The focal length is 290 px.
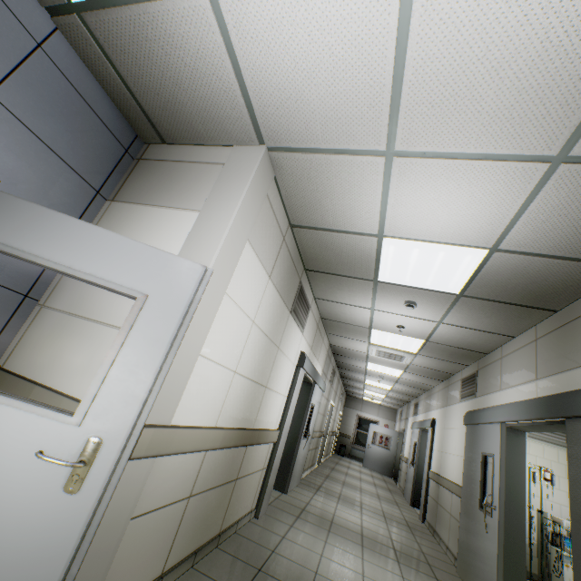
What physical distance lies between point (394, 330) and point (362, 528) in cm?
345

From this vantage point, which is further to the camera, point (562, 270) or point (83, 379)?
point (562, 270)

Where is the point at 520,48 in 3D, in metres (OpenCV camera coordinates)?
(1.09, -1.15, 1.38)

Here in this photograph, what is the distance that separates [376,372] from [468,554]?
522 cm

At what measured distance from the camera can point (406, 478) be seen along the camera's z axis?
977 cm

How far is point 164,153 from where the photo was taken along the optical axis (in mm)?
2652

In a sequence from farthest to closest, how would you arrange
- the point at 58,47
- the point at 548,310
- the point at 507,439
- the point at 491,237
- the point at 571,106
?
the point at 507,439, the point at 548,310, the point at 491,237, the point at 58,47, the point at 571,106

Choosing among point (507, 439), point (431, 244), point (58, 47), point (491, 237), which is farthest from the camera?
point (507, 439)

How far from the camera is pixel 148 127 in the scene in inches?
101

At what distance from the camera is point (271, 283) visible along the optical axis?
3.12m

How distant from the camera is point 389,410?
17344 mm

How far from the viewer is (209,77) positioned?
6.48 ft

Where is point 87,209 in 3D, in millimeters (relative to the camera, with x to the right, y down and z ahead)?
(-1666, -667, 2385)

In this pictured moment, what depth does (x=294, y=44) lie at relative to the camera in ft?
5.41

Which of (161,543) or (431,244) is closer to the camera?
(161,543)

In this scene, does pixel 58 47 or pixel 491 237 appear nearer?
pixel 58 47

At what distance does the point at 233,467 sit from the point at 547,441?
22.5ft

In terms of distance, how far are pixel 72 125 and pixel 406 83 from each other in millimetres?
2347

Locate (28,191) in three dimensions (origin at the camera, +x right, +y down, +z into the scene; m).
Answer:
(-1.79, -0.68, 1.99)

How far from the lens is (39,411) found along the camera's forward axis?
1.31 meters

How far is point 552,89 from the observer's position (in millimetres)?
1484

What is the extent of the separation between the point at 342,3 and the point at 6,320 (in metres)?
2.81

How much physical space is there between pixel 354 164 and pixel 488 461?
4.65 m
